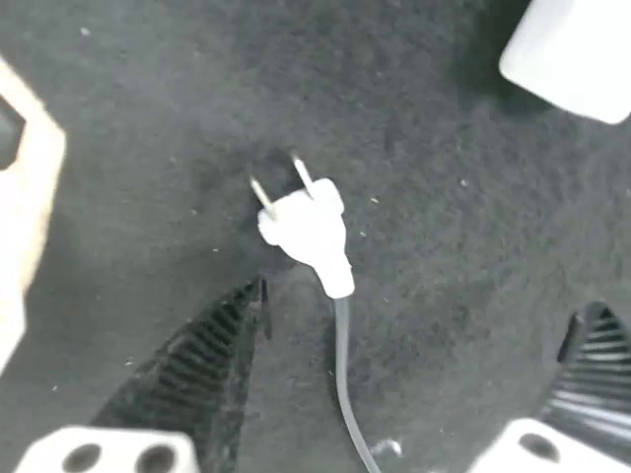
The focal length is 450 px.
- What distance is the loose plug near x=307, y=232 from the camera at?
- About 13.5 cm.
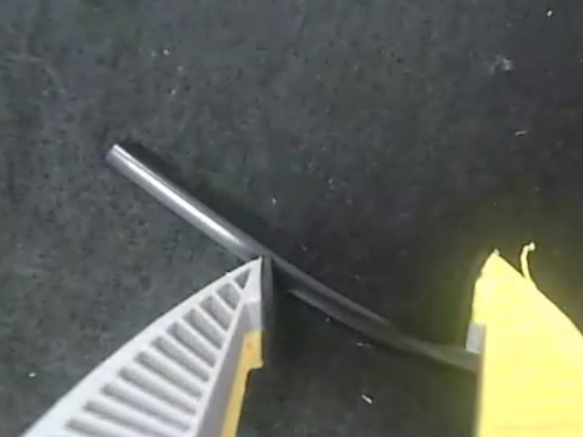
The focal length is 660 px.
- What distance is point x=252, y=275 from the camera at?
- About 11.4 cm.
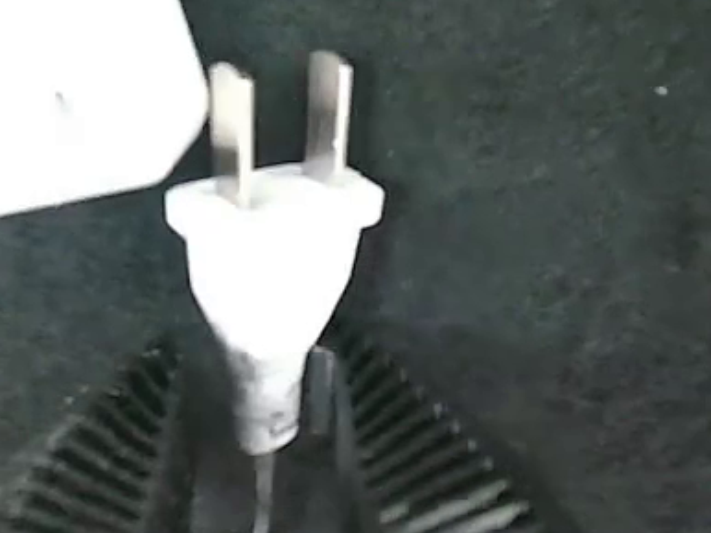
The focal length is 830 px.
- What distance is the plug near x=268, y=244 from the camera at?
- About 9.7 cm.
